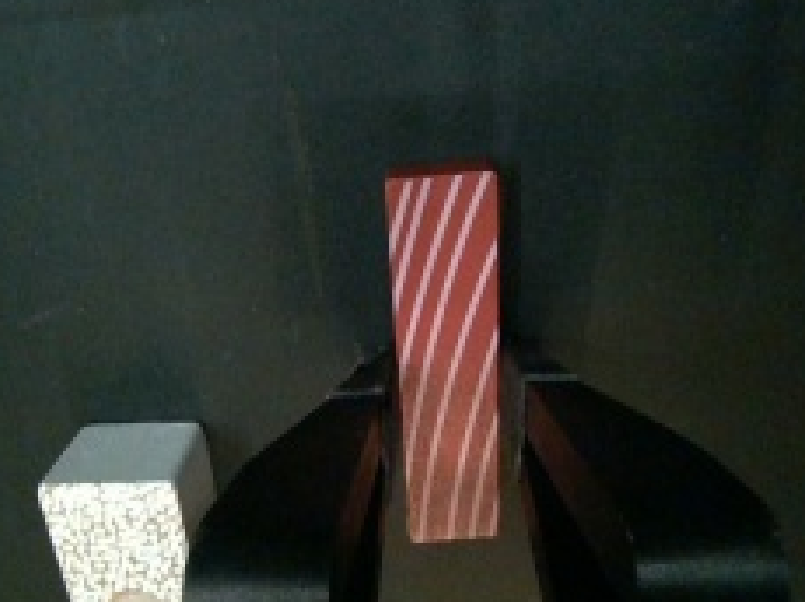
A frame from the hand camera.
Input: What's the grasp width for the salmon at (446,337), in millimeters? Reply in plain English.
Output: Width-wise, the salmon at (446,337) comes in at 24 mm.
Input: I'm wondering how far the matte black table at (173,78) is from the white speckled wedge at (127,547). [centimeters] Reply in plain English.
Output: Going straight from the white speckled wedge at (127,547) to the matte black table at (173,78) covers 8.6 cm.
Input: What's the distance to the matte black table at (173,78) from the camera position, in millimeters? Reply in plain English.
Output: The range from the camera to the matte black table at (173,78) is 122 mm.
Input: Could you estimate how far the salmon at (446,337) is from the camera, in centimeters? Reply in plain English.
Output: The salmon at (446,337) sits 12.7 cm from the camera.
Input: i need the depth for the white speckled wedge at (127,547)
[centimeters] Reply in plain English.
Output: In camera coordinates, the white speckled wedge at (127,547) has a depth of 13.6 cm.
